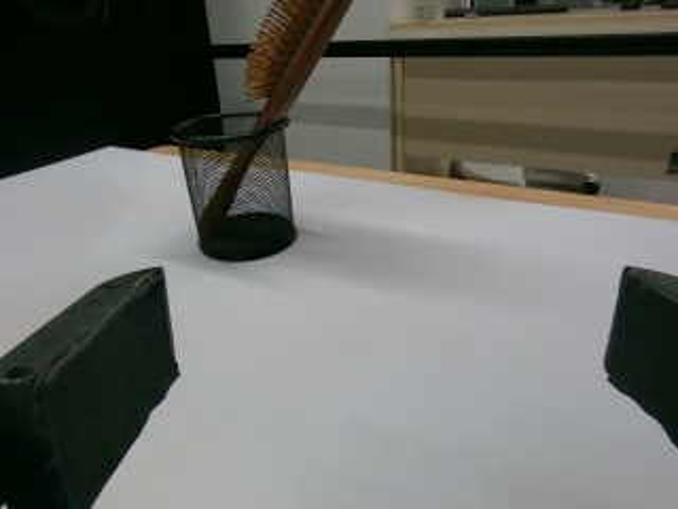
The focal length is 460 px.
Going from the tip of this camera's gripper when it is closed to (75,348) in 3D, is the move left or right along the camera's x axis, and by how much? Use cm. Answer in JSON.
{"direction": "left", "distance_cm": 4.8}

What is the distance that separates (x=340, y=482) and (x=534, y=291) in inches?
7.13

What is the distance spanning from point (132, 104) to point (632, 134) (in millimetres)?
1560

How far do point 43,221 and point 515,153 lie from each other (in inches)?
51.75

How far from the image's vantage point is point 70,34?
1.379 metres

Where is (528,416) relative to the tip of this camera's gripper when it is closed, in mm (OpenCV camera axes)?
(76, 68, 96)

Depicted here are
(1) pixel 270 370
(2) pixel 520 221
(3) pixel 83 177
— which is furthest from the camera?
(3) pixel 83 177

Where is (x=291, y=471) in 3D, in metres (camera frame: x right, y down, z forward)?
(-0.020, 0.091, 0.193)

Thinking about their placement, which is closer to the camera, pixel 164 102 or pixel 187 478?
pixel 187 478

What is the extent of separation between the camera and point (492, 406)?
21.6 centimetres

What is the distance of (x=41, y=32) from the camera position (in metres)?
1.319

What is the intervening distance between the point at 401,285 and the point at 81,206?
0.372 metres

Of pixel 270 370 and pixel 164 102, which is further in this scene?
pixel 164 102

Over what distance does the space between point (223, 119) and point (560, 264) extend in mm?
290

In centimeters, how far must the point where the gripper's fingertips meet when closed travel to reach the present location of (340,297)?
19.6

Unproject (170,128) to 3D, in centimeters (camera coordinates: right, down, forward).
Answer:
(-56.5, -42.4, 155.1)

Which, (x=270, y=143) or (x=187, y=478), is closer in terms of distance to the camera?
(x=187, y=478)

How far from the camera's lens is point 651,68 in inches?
45.48

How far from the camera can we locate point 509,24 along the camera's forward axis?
4.158 ft

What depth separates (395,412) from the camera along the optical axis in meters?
0.217

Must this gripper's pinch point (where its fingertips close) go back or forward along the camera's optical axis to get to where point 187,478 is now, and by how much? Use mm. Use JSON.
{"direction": "forward", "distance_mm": 81}

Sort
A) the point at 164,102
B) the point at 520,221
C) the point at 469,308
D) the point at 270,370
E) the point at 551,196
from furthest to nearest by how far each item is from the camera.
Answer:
the point at 164,102, the point at 551,196, the point at 520,221, the point at 469,308, the point at 270,370

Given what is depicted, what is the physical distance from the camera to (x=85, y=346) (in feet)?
0.219

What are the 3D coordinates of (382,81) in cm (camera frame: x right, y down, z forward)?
(14.2, -56.2, 149.2)

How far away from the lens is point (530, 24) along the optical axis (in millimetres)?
1239

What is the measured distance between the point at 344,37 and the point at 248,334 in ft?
4.602

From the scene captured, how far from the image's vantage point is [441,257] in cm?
34.5
